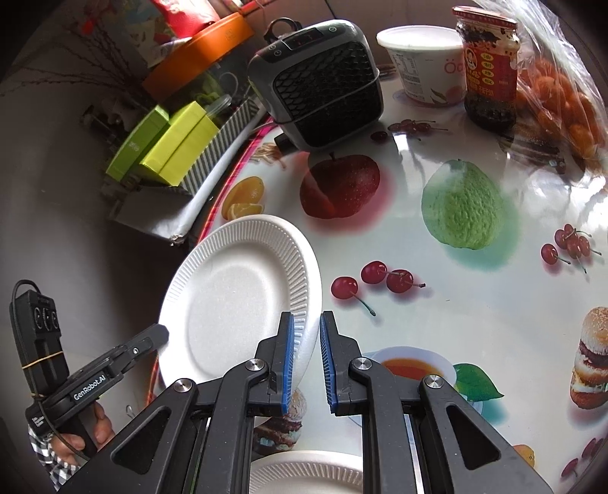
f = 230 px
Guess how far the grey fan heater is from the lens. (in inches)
6.6 inches
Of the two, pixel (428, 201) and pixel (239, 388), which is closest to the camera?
pixel (239, 388)
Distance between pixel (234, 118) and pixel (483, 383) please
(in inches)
19.2 inches
